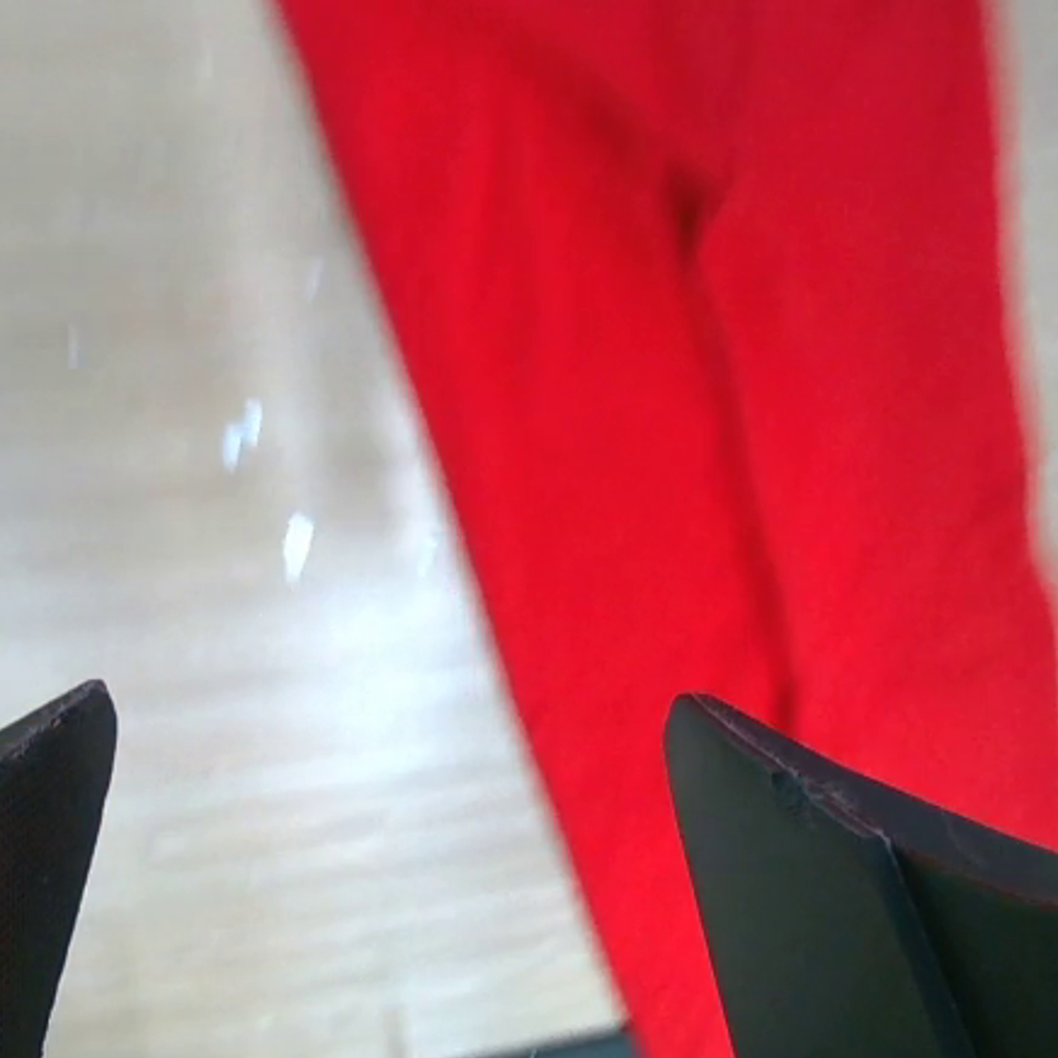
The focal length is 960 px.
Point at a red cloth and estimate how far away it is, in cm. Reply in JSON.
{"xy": [685, 236], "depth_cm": 33.2}
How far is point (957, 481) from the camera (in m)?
0.369
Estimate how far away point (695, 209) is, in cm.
33.1
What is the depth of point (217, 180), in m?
0.306
